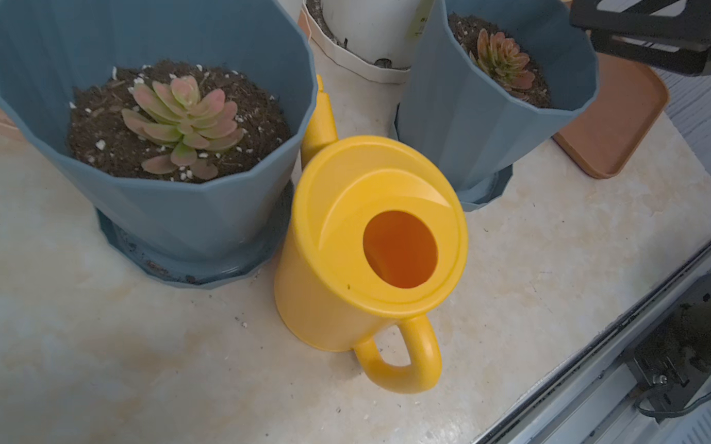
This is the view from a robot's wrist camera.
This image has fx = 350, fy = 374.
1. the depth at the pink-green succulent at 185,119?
193 mm
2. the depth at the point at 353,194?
170 mm
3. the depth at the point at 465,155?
286 mm
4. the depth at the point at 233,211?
172 mm
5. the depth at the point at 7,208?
228 mm
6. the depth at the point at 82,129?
188 mm
